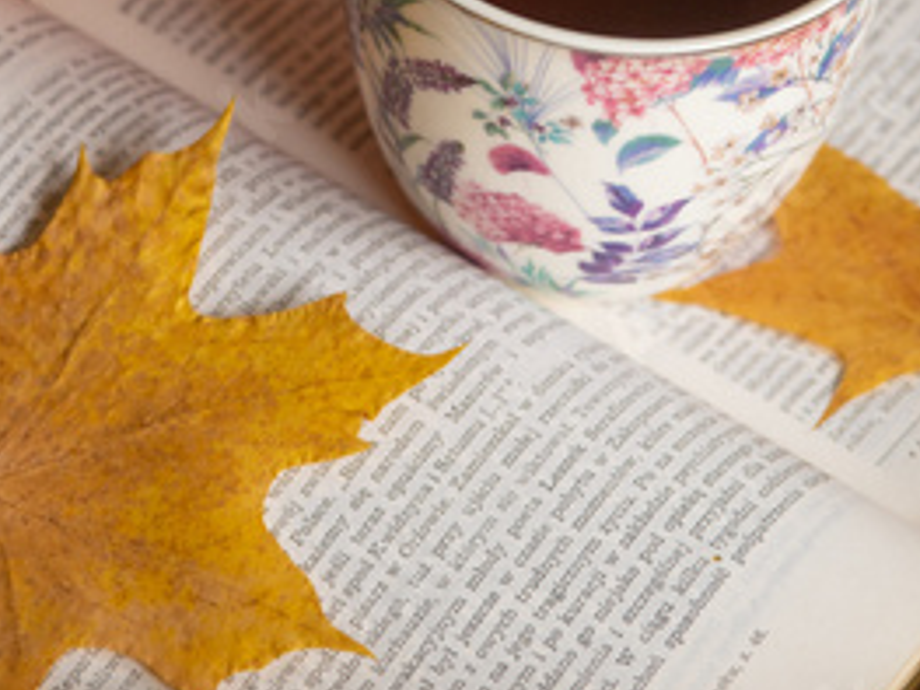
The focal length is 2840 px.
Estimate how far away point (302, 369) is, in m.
0.462
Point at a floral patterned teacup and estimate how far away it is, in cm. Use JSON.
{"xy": [610, 103], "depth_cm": 42.9}
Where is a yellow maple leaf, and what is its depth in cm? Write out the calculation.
Position in the image: (138, 436)
Edge pixels: (124, 176), (166, 681)
Apparent span = sqrt((166 - 124)^2 + (681 - 176)^2) = 507 px
Actual span: about 8.1 cm
Depth = focal length * actual span / apparent span = 2840 * 8.1 / 507 = 45.4 cm
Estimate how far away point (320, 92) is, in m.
0.526
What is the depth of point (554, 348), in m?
0.472
